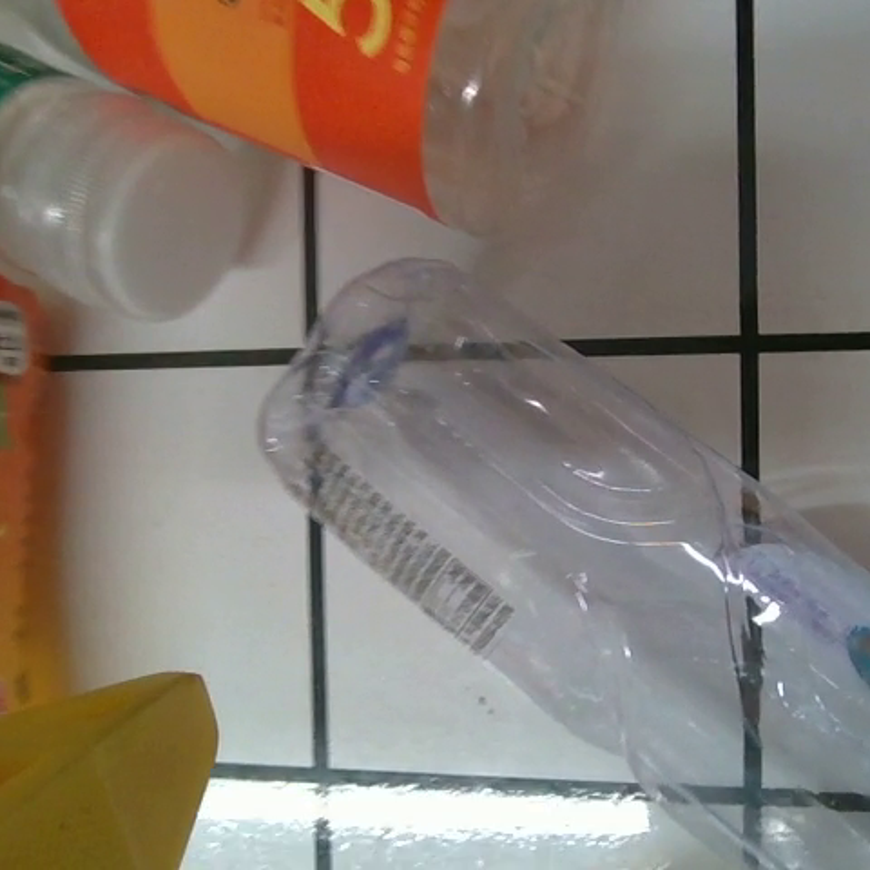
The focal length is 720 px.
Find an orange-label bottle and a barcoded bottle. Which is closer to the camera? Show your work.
Orange-label bottle: at (321, 80), depth ≈ 10.9 cm
Barcoded bottle: at (559, 526), depth ≈ 16.0 cm
Compare the depths: 10.9 < 16.0
Closer to the camera: orange-label bottle
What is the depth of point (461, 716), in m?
0.17
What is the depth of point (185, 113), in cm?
13.4
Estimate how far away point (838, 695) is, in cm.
15.5
